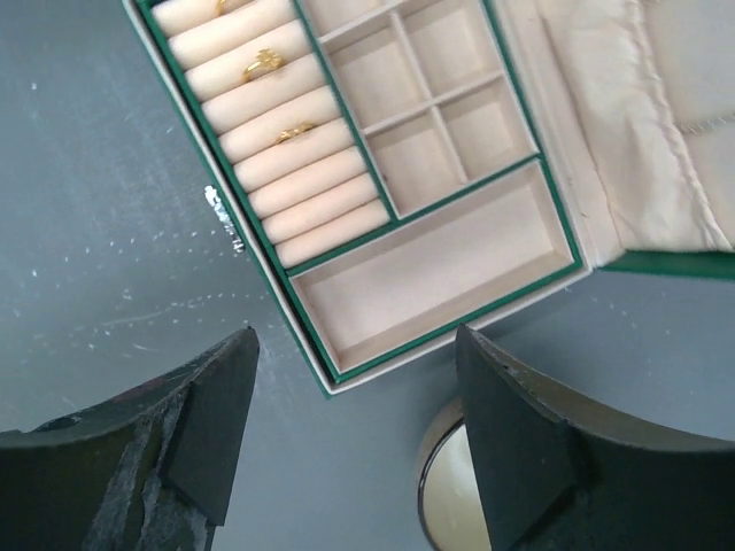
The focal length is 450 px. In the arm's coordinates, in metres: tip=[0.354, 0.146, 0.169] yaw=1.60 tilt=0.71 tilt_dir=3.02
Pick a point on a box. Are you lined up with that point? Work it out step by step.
Box: pixel (415, 161)
Spot straight below the gripper: (333, 280)
Error right in the image ≈ 0.045 m
Error up in the image ≈ 0.068 m
Image right, in the arm's axes = (cos(yaw), sin(yaw)) = (cos(1.60), sin(1.60)) = (-0.029, 1.000)
Image up, in the arm's axes = (-sin(yaw), cos(yaw)) = (-1.000, -0.029)
Move = error right · image right + error up · image up = 0.045 · (-0.029, 1.000) + 0.068 · (-1.000, -0.029) = (-0.069, 0.043) m
Target = tip + move = (0.354, 0.146) + (-0.069, 0.043) = (0.285, 0.189) m
Distance to move = √((-0.069)² + 0.043²) = 0.081 m
Lined up (within 0.02 m)? 0.081 ≥ 0.02, so no
